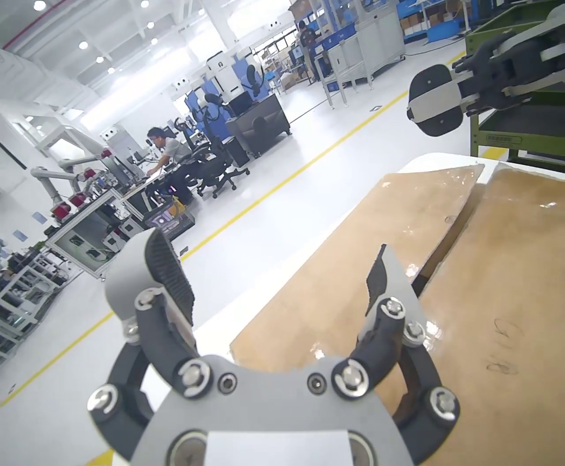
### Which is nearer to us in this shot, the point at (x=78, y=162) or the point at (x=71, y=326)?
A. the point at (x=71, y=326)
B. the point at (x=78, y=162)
A

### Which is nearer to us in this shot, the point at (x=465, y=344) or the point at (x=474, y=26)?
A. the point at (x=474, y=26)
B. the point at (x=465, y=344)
B

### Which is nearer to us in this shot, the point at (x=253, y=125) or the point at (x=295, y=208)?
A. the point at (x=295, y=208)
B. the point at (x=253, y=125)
A

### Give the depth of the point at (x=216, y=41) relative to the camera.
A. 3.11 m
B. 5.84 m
B

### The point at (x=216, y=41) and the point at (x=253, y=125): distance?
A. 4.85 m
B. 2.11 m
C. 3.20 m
A

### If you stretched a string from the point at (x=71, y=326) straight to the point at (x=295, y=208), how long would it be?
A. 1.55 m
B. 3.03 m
B

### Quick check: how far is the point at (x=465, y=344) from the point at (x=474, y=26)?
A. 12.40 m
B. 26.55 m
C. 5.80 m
C

